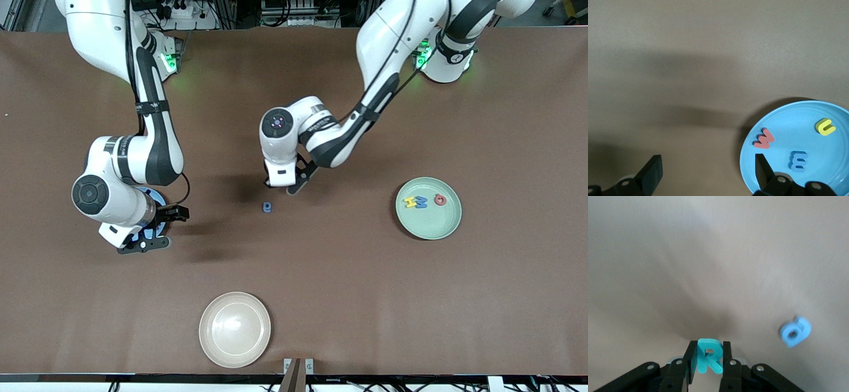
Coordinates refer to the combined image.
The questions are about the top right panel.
How far forward of the tool tip is the blue plate at pixel <832, 171>, along the tool axis in cm?
~9 centimeters
How far is the blue plate at pixel <832, 171> displaced vertically from the end effector's aim, in the end effector frame in cm?
Down: 8 centimeters
What's the sideways correction so the jaws line up with the blue plate at pixel <832, 171> in cm?
Right: 21 centimeters
